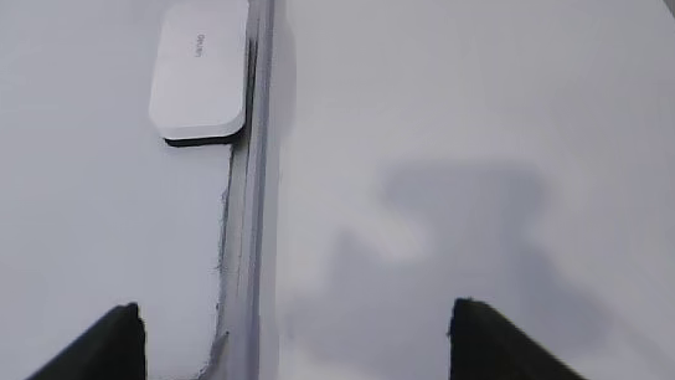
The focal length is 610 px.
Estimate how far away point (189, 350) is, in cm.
32.0
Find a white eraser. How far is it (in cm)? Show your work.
Position in the image: (199, 98)
Opposite edges: (155, 69), (246, 72)
Span in the image = sqrt((246 - 155)**2 + (72 - 69)**2) = 91 px
Physical span ~ 6.2 cm
Depth = focal length * physical span / span in the image = 610 * 6.2 / 91 = 41.6 cm
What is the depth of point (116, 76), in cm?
45.6
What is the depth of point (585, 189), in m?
0.377
